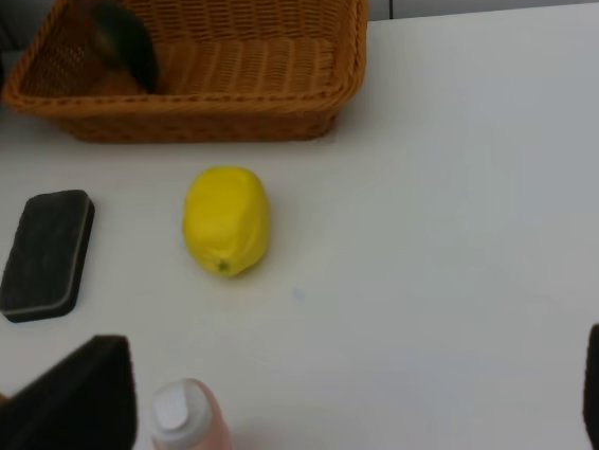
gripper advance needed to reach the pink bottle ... 119 mm
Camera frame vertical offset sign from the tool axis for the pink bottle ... down
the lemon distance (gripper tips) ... 317 mm
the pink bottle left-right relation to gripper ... left
